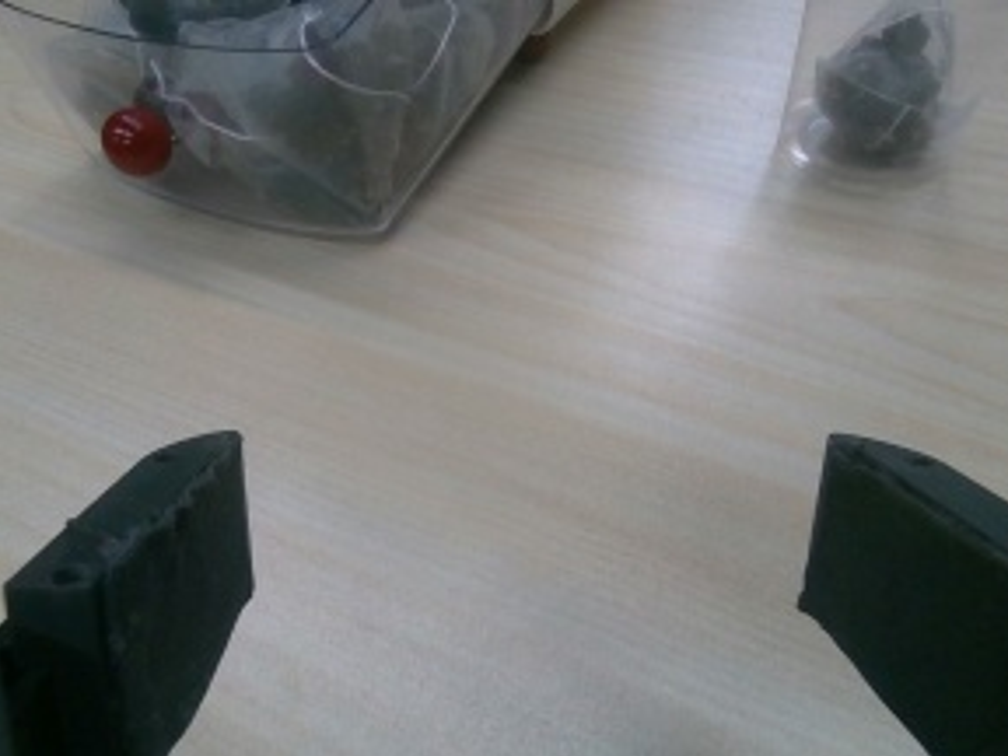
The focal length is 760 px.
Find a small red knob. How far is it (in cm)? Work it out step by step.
Position in the image: (134, 131)
Edges: (136, 106), (136, 176)
Span in the image = 176 - 106 = 70 px
Actual span ≈ 1.8 cm
Distance = focal length · actual span / span in the image = 760 · 1.8 / 70 = 19.5 cm
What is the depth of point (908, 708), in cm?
7.9
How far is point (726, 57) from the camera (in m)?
0.28
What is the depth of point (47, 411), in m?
0.18
